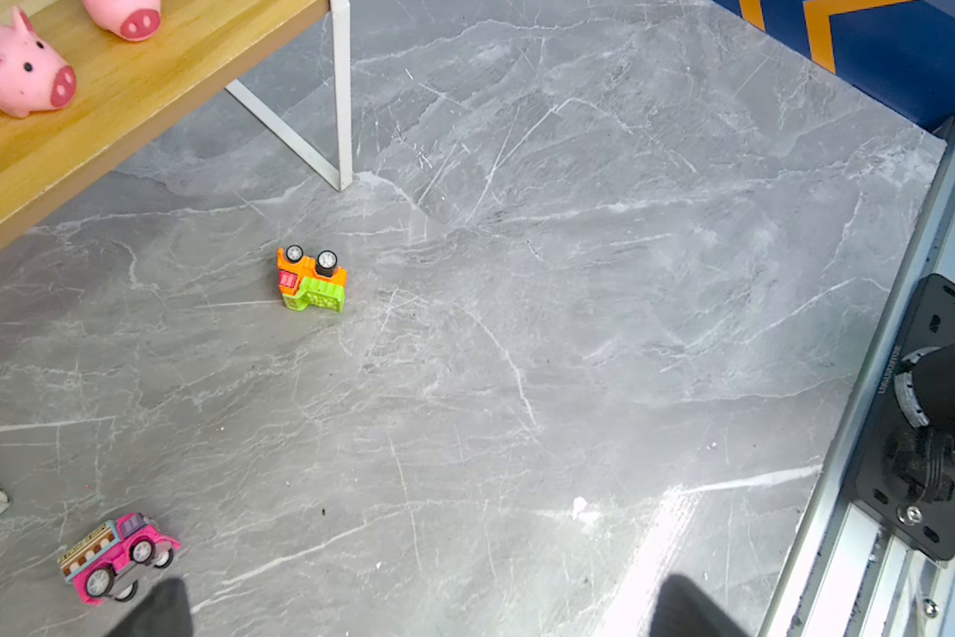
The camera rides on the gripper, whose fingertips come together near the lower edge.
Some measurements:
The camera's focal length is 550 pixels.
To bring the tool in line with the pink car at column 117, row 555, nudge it left.
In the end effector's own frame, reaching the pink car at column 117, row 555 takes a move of 0.159 m left, 0.158 m down and 0.142 m forward.
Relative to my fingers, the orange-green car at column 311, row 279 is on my left.
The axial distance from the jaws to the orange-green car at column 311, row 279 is 0.265 m.
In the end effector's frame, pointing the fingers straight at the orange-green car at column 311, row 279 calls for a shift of 0.071 m left and 0.067 m down.
